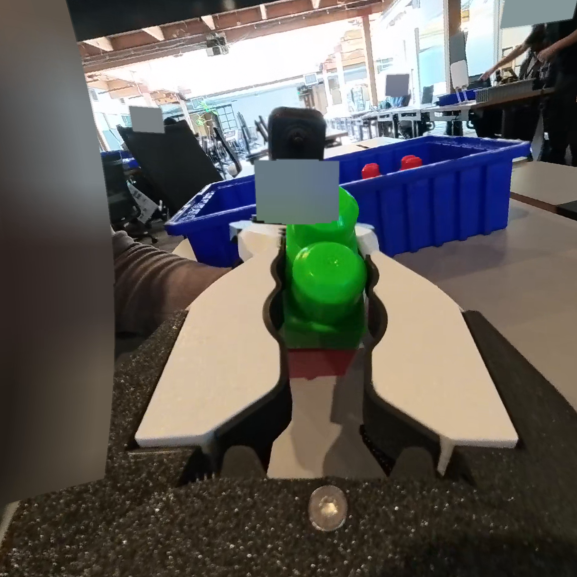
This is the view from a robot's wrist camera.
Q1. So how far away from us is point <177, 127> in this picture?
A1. 140.9 centimeters

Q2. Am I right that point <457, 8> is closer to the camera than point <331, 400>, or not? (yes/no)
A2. no

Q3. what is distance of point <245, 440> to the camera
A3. 6.9 centimeters

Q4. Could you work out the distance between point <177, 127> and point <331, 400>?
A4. 147.0 centimeters

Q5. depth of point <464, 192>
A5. 36.7 centimeters

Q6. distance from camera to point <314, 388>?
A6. 24.4 centimeters

